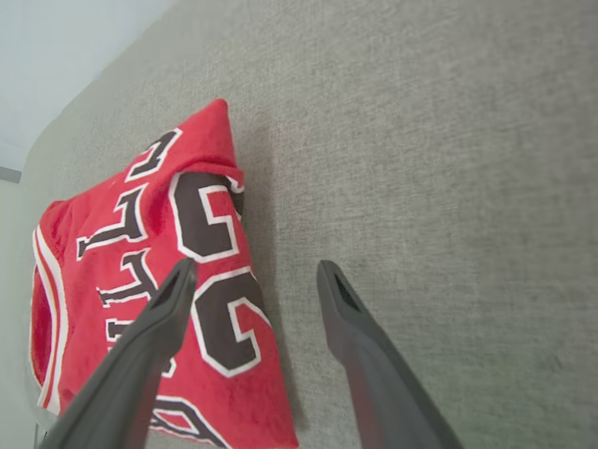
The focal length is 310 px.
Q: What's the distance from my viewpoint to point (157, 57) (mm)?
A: roughly 273 millimetres
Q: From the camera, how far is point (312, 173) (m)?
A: roughly 0.148 metres
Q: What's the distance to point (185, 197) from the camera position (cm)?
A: roughly 12.2 centimetres
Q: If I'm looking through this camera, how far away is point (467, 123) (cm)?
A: roughly 12.1 centimetres
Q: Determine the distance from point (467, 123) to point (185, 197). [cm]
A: roughly 11.2 centimetres
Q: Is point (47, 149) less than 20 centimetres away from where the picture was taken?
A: nope
